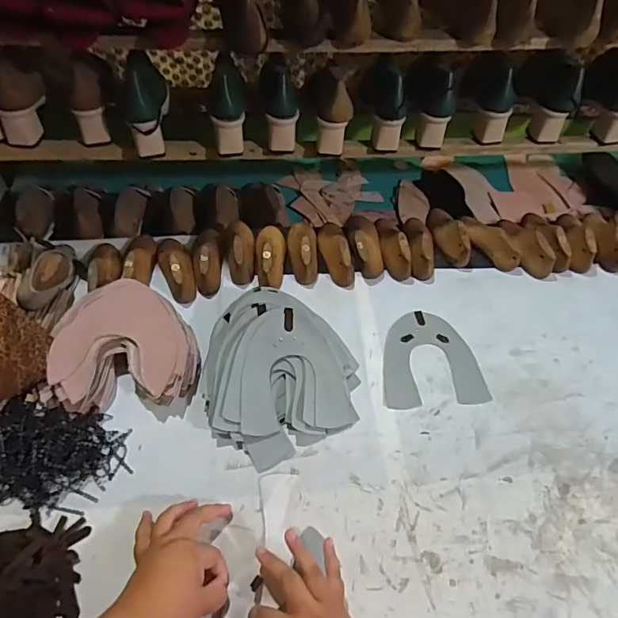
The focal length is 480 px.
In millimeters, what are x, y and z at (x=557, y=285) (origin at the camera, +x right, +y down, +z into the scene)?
(440, -41, 849)

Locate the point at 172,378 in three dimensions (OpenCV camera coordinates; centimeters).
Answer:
(-18.6, 9.4, 65.1)

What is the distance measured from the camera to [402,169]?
1.226 m

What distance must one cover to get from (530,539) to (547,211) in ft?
2.763

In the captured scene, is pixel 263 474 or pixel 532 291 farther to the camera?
pixel 532 291

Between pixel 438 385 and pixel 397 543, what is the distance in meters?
0.233

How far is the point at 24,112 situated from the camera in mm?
786

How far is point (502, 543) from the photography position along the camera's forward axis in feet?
1.922

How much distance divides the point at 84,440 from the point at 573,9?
95.0 cm

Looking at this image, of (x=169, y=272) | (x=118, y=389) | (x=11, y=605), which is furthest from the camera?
(x=169, y=272)

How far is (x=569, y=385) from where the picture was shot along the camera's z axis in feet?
2.365

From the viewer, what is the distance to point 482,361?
2.422 feet

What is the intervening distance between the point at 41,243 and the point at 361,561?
27.69 inches

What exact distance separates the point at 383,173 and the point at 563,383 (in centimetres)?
70.4

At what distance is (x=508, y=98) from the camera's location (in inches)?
33.57

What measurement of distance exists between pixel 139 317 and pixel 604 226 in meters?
0.821

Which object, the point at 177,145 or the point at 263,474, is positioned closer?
the point at 263,474

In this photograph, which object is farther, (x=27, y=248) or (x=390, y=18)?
(x=27, y=248)

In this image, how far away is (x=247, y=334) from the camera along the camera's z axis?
0.676 m

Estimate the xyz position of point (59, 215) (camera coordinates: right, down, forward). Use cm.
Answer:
(-56.1, -21.1, 107.6)

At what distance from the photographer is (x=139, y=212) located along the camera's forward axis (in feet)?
3.308

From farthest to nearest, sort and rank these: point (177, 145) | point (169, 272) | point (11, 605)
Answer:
point (177, 145) → point (169, 272) → point (11, 605)

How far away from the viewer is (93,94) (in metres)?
0.794
